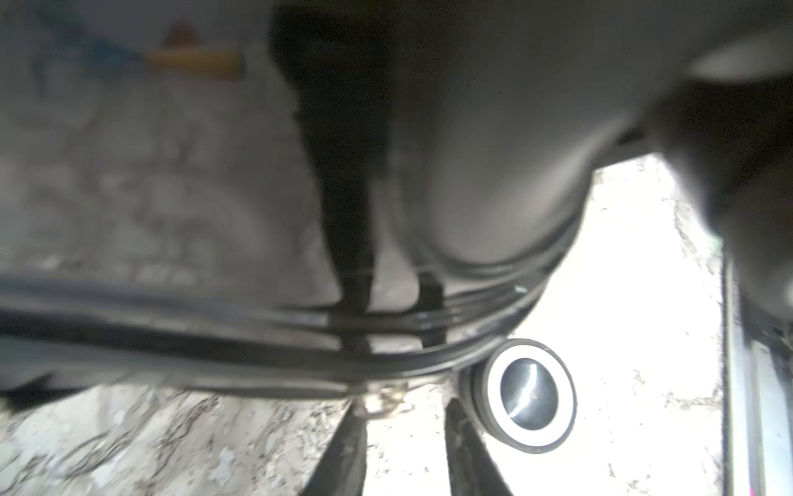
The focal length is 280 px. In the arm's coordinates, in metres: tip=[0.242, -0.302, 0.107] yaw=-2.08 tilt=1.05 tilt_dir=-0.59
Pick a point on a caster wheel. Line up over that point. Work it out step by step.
Caster wheel: pixel (516, 389)
Where the gripper would land: (380, 423)
Gap right in the picture ≈ 0.079 m
Gap up in the picture ≈ 0.015 m
Picture right, in the arm's axes = (cos(yaw), sin(yaw)) = (cos(-2.08), sin(-2.08)) = (-0.487, -0.873)
Picture up, in the arm's axes = (-sin(yaw), cos(yaw)) = (0.873, -0.487)
Move = gap right * picture right + gap up * picture up = 0.079 * (-0.487, -0.873) + 0.015 * (0.873, -0.487) = (-0.025, -0.076) m
Target = tip + move = (0.242, -0.302) + (-0.025, -0.076) = (0.217, -0.378) m
Distance to move = sqrt((-0.025)^2 + (-0.076)^2) = 0.080 m
Lined up to begin with (within 0.02 m)? 0.080 >= 0.02, so no
